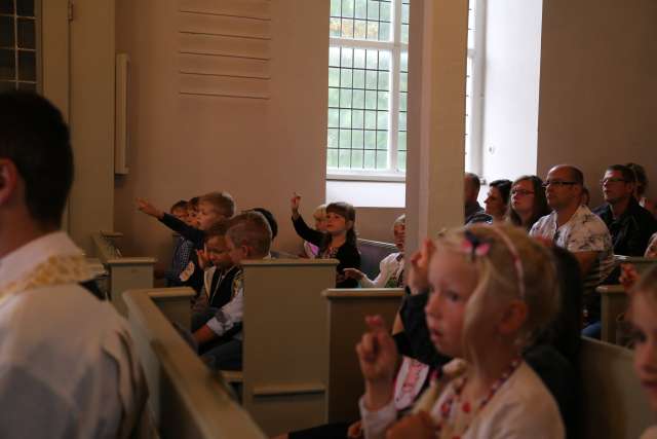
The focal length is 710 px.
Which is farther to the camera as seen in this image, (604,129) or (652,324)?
(604,129)

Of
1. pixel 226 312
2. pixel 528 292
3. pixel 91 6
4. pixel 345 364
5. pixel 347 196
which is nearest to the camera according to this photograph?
pixel 528 292

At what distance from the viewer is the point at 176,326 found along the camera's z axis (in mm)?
2117

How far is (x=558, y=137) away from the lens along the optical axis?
8.30 meters

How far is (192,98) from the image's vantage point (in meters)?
7.08

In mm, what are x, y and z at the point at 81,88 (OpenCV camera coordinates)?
(-2189, -1156, 6266)

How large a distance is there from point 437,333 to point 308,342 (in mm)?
2386

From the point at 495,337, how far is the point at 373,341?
10.1 inches

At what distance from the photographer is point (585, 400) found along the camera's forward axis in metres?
2.10

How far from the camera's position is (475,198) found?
6.21m

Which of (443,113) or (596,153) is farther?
(596,153)

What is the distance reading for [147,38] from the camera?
6887 millimetres

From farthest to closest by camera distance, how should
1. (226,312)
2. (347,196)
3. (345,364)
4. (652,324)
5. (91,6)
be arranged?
1. (347,196)
2. (91,6)
3. (226,312)
4. (345,364)
5. (652,324)

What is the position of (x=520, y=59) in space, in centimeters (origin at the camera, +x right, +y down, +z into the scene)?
(232, -193, 851)

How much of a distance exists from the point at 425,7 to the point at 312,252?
3280 mm

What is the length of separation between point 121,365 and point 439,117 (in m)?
2.70

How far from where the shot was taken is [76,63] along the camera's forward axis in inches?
246

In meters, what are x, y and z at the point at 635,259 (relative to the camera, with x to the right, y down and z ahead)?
(1.70, 0.22, 3.90)

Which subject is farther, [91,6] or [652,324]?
[91,6]

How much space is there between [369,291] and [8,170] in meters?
2.17

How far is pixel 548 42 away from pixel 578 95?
71 cm

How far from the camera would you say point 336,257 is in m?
5.20

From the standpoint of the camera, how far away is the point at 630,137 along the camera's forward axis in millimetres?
8547
